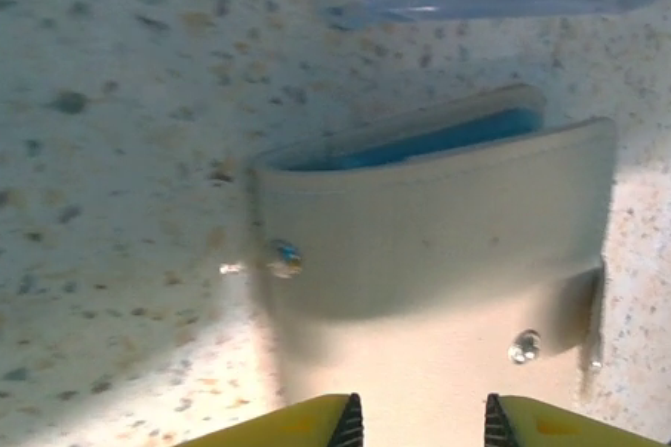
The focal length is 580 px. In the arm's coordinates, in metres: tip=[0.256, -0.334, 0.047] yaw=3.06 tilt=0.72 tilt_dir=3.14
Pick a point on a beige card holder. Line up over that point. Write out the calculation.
Beige card holder: pixel (434, 283)
Going straight down, the gripper lands at: (351, 361)
Error right in the image ≈ 0.017 m
Error up in the image ≈ 0.012 m
Image right, in the arm's axes = (cos(yaw), sin(yaw)) = (cos(3.06), sin(3.06)) = (-0.997, 0.082)
Image up, in the arm's axes = (-sin(yaw), cos(yaw)) = (-0.082, -0.997)
Move = error right × image right + error up × image up = 0.017 × (-0.997, 0.082) + 0.012 × (-0.082, -0.997) = (-0.018, -0.011) m
New position = tip + move = (0.256, -0.334) + (-0.018, -0.011) = (0.238, -0.345) m
Distance to move = √((-0.018)² + (-0.011)²) = 0.021 m
Lined up already (within 0.02 m)? 0.021 ≥ 0.02, so no
